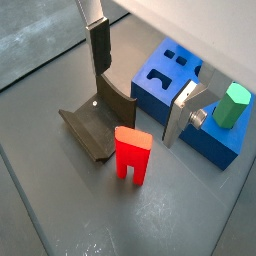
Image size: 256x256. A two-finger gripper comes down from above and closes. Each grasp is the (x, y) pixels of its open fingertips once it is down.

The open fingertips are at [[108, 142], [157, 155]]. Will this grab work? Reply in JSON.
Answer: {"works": true}

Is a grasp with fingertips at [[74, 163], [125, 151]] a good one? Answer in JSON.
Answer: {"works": false, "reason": "finger_hits_object"}

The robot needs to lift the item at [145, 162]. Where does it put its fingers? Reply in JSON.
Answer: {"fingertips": [[104, 144], [159, 162]]}

